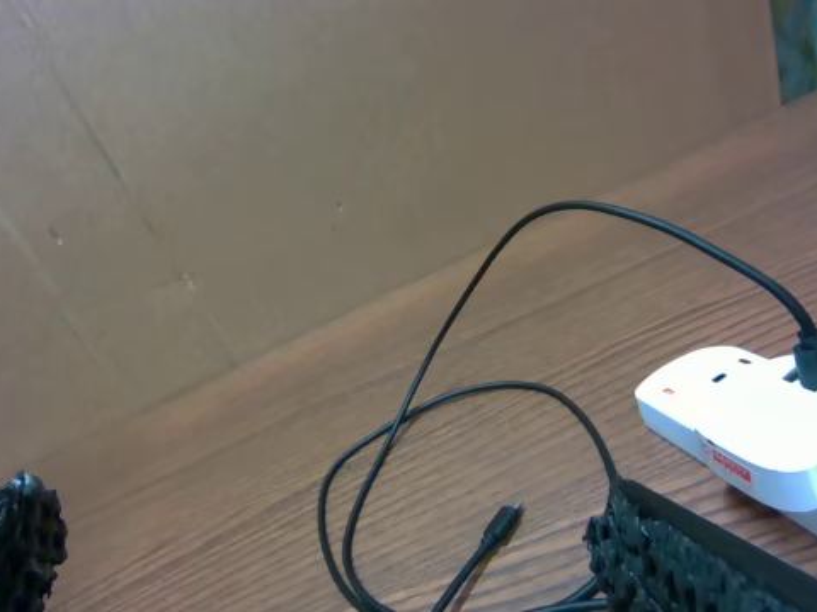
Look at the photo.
How far forward until the jaws are level with the power strip?
A) 0.106m
B) 0.203m
A) 0.106m

For the next grasp on the power strip, shift left or shift right?
A) right
B) left
A) right

